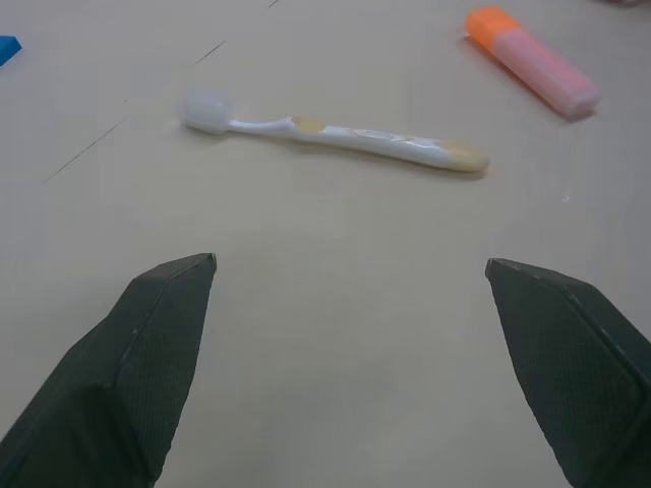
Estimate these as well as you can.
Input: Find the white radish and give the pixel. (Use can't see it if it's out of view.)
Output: can't see it
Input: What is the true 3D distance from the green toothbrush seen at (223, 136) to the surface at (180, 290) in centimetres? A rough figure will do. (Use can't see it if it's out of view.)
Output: can't see it
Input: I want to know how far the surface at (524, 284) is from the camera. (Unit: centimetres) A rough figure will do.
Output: approximately 8 cm
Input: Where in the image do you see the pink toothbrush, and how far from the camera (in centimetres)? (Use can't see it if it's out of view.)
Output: can't see it
